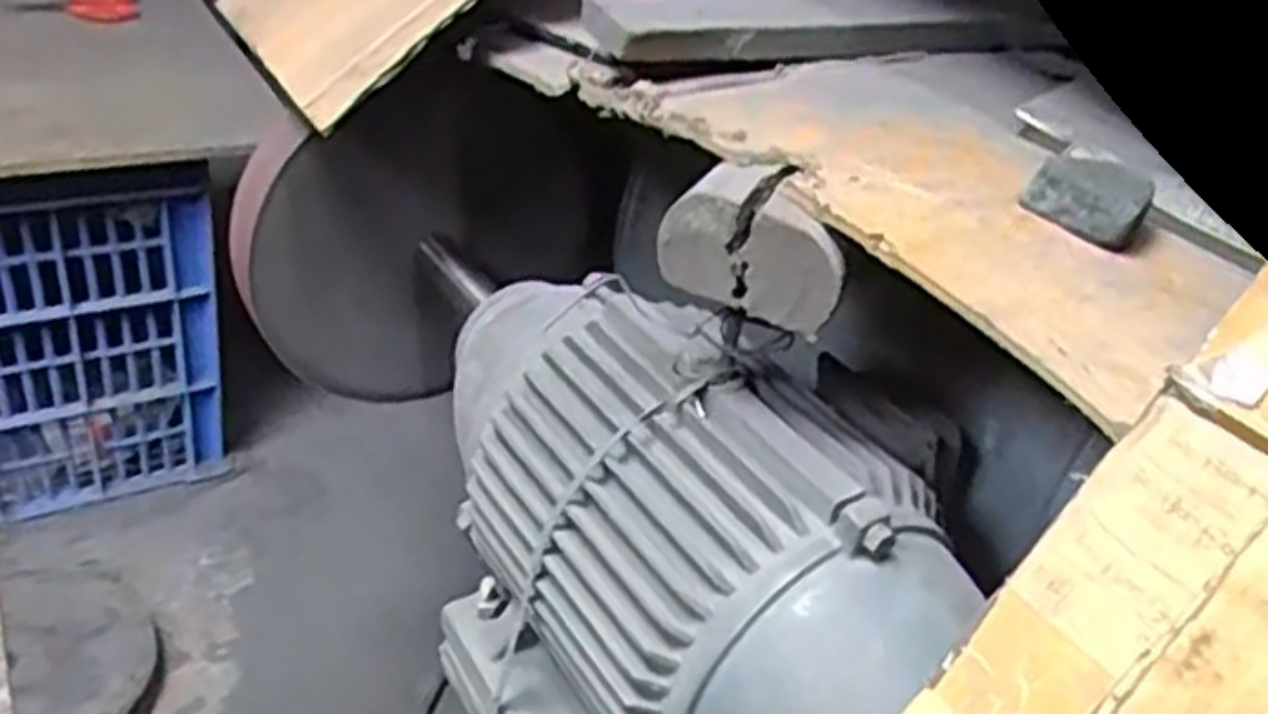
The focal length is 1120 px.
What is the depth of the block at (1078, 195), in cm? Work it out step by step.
Edge pixels: (1038, 169), (1143, 222)
Actual span ≈ 5.4 cm
Span in pixels = √((1143 - 1038)² + (222 - 169)²) = 118 px
Depth = focal length × actual span / span in pixels = 1120 × 5.4 / 118 = 51.3 cm
